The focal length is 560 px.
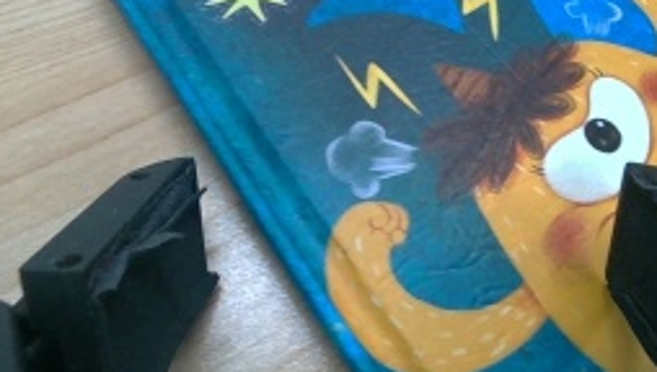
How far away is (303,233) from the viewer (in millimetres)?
107

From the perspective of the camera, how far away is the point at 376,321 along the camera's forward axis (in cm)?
10.0

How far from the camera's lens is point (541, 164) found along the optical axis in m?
0.105

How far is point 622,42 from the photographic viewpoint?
0.417ft

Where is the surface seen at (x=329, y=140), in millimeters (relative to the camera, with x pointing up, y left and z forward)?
(9, -1, 114)

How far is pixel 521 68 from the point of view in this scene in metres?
0.124

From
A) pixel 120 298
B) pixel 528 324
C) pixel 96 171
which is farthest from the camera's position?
pixel 96 171

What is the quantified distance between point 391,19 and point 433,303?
6.8cm

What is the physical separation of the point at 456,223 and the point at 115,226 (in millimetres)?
56

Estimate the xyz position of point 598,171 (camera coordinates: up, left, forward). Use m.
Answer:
(0.003, -0.052, 0.105)

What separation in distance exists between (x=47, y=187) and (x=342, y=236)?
5.7cm

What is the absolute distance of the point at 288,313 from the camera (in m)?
0.103

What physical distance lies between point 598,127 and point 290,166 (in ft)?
0.206

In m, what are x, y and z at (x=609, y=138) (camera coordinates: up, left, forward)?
(0.010, -0.057, 0.109)

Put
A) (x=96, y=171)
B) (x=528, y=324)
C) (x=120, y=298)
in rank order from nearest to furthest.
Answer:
1. (x=120, y=298)
2. (x=528, y=324)
3. (x=96, y=171)

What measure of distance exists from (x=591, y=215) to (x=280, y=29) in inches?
2.96

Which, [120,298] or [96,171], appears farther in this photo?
[96,171]

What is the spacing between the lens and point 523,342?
0.296ft

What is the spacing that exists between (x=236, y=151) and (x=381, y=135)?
2.9 cm

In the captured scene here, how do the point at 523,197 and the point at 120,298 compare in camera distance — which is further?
the point at 523,197

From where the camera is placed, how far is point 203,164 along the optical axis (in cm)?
11.6

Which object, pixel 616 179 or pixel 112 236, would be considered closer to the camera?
pixel 112 236

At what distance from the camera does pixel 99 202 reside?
0.261ft
